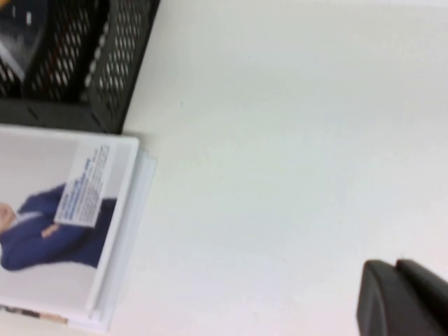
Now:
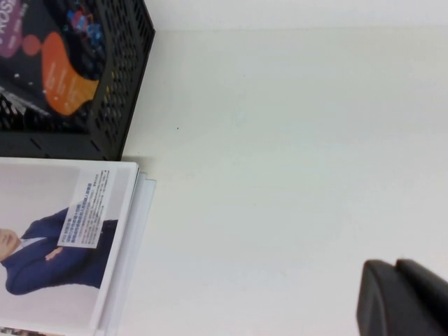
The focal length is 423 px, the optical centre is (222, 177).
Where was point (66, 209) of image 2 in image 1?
[64, 184]
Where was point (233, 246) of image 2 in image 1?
[236, 230]
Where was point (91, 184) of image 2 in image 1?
[90, 159]
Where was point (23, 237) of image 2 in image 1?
[18, 211]
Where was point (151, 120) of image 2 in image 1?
[155, 92]
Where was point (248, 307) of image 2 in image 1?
[248, 294]
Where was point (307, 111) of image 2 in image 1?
[320, 92]
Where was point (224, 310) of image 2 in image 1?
[224, 296]
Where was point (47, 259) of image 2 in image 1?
[43, 235]
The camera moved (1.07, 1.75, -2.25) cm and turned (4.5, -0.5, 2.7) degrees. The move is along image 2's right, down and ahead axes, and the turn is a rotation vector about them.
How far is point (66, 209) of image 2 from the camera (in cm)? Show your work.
Match in image 1: (64, 184)
Lens distortion: small
Without the rotation = (64, 184) rotated by (-4.5, 0.5, -2.7) degrees = (69, 225)
Disparity in y = 225 - 209 = 16 px
Pixels from centre = 225 - 177 = 48 px
Depth = (focal length * move down - pixels from centre * move ahead) / disparity = (423 * 1.75 - 48 * (-2.25)) / 16 = (740.25 - (-108)) / 16 = 848.25 / 16 = 53.0 cm
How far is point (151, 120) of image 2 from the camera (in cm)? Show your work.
Match in image 1: (155, 92)
Lens distortion: small
Without the rotation = (155, 92) rotated by (-4.5, 0.5, -2.7) degrees = (156, 129)
Disparity in y = 129 - 120 = 9 px, too small to triangulate
Estimated depth: about 60.6 cm
